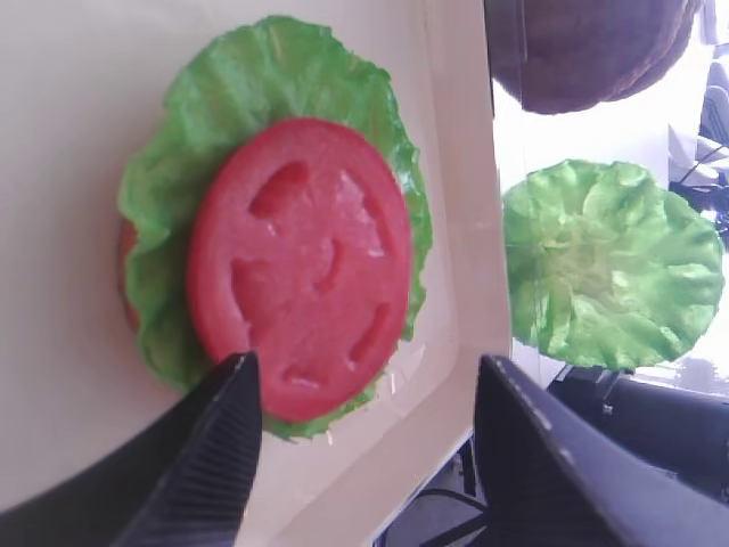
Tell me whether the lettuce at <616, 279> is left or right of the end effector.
In this image, the lettuce at <616, 279> sits on the gripper's right.
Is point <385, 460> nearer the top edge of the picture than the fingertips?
No.
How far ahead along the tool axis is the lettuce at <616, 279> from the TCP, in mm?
Along the gripper's pointing direction, the lettuce at <616, 279> lies ahead of the fingertips by 159 millimeters.
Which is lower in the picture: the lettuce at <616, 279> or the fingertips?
The fingertips are lower in the picture.
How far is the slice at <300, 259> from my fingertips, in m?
The slice at <300, 259> lies roughly 0.041 meters from the fingertips.
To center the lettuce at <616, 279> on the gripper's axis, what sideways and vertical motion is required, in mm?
The sideways and vertical offset from the gripper's axis to the lettuce at <616, 279> is 130 millimeters right and 50 millimeters down.
